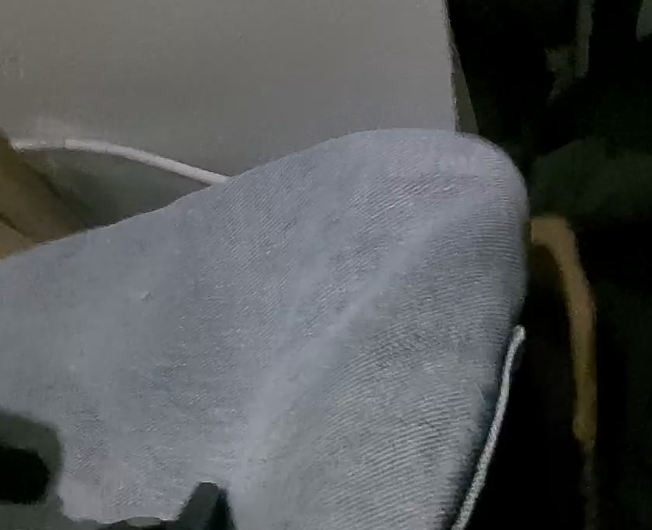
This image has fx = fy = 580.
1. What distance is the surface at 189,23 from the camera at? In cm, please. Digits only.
22.0
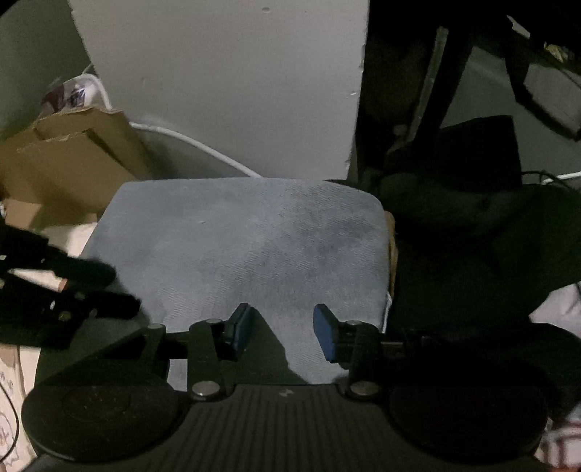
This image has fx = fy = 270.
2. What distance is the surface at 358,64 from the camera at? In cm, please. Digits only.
15.7
